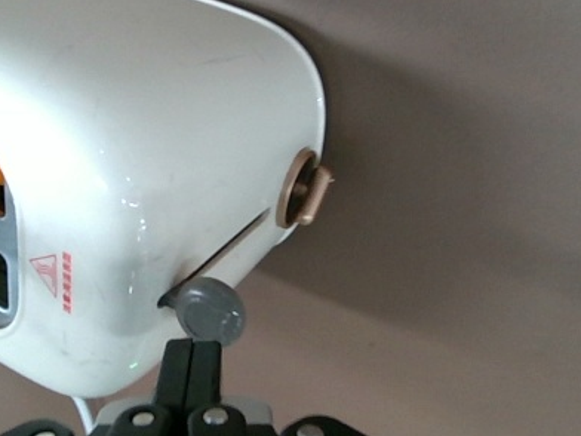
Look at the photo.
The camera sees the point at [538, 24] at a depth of 24.3 centimeters.
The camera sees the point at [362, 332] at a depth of 34.5 centimeters.
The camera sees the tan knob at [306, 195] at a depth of 26.9 centimeters.
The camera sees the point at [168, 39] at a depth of 21.7 centimeters.
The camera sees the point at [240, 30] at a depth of 25.3 centimeters.
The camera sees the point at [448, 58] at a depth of 26.2 centimeters.
